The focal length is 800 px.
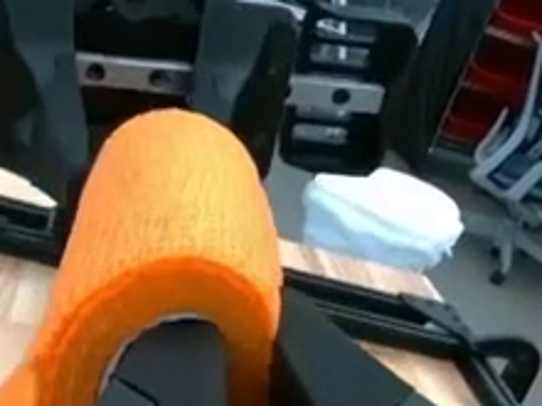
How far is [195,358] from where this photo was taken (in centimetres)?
8.1

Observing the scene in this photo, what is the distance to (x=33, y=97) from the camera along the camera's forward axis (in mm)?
201

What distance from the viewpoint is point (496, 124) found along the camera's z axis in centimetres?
427.7

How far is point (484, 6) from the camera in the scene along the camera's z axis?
4268mm

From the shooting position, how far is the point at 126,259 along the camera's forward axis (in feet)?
0.290

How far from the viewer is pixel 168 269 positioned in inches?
3.43

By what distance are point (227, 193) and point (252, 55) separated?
0.125m

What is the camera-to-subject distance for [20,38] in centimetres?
20.8

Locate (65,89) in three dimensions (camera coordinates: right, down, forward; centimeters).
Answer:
(-5.3, -2.9, 19.9)

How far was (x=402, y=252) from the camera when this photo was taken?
1856 mm

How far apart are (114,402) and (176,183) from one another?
0.041 m

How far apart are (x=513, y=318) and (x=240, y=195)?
3273 millimetres

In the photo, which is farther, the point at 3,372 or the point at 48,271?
the point at 48,271

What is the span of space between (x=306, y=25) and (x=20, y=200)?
1.760 ft

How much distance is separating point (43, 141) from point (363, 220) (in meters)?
1.679

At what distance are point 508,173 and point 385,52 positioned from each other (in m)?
3.556

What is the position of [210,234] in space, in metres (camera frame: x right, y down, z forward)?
(-0.007, 0.004, 0.093)

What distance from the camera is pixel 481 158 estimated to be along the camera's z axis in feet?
12.244

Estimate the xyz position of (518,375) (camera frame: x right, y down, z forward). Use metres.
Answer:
(0.222, 0.157, 0.769)
